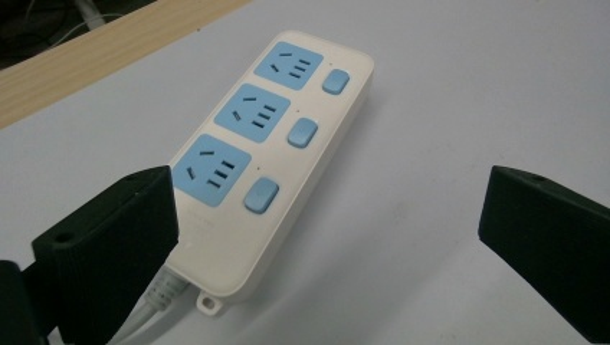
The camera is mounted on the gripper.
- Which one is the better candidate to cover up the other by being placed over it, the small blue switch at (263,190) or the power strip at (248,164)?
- The power strip.
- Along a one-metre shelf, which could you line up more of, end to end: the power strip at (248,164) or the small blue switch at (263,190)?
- The small blue switch.
